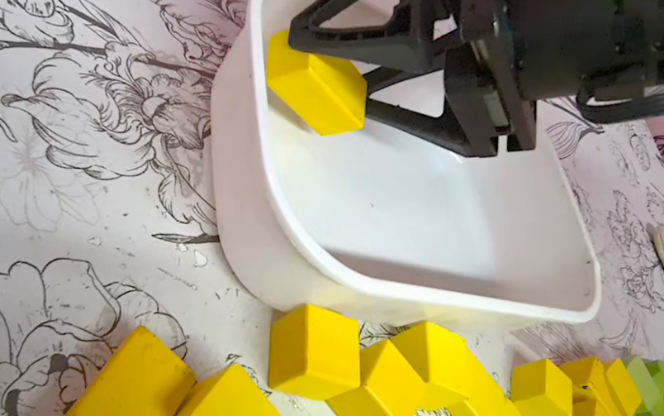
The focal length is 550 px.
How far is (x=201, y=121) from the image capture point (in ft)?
0.948

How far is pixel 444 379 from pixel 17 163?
21.4 centimetres

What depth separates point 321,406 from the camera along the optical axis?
261 mm

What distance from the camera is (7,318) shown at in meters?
0.191

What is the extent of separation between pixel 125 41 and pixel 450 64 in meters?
0.162

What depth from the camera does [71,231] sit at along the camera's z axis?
8.65 inches

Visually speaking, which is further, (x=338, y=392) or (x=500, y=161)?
(x=500, y=161)

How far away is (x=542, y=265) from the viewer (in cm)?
36.7

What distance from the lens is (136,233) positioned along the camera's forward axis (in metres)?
0.238

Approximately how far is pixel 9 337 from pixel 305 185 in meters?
0.167

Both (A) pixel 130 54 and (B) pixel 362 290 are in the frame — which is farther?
(A) pixel 130 54

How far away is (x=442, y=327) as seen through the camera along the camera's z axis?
29.3 cm

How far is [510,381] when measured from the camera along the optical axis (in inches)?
14.22

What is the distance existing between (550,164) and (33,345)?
0.323 meters

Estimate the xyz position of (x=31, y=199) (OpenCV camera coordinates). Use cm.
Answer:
(-12.1, -0.3, 21.5)

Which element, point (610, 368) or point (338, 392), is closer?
point (338, 392)

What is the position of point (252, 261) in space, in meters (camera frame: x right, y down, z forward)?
(-0.036, 0.022, 0.241)
